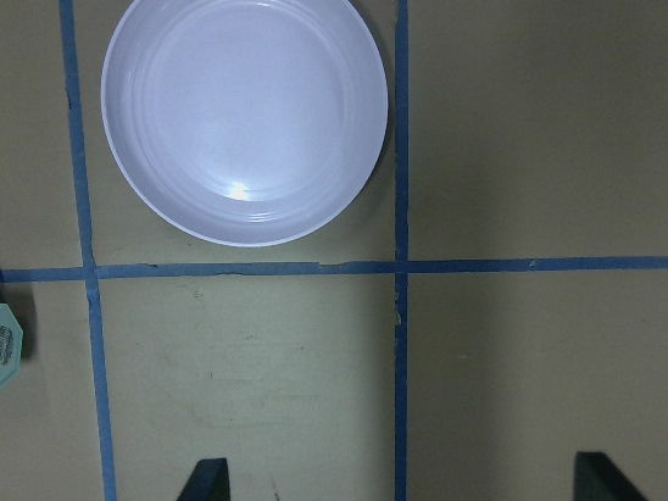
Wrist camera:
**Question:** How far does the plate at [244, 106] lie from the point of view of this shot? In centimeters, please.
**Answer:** about 42.3 centimeters

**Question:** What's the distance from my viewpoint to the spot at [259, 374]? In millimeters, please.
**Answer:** about 456 millimeters

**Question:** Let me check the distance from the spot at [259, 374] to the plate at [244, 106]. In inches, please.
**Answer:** about 8.2 inches

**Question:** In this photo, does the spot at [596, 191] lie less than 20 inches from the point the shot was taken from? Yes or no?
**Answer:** yes

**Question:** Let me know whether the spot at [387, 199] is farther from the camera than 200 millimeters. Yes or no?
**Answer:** yes

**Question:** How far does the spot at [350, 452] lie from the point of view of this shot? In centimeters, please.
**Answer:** about 46.4 centimeters

